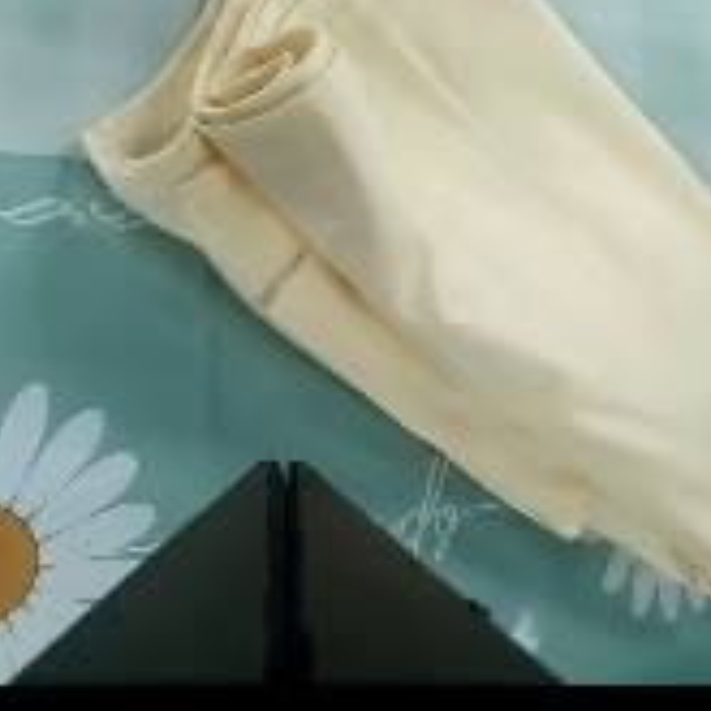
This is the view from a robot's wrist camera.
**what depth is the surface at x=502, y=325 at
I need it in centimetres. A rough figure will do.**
38cm.

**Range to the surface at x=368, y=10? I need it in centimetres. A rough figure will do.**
It's roughly 40cm from the lens.

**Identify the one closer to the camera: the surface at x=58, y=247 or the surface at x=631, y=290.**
The surface at x=58, y=247 is nearer.

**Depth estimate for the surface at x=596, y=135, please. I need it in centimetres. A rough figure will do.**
Its depth is about 45cm.

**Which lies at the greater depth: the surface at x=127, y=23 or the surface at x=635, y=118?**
The surface at x=635, y=118 is further.

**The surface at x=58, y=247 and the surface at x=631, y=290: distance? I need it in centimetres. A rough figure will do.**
approx 24cm

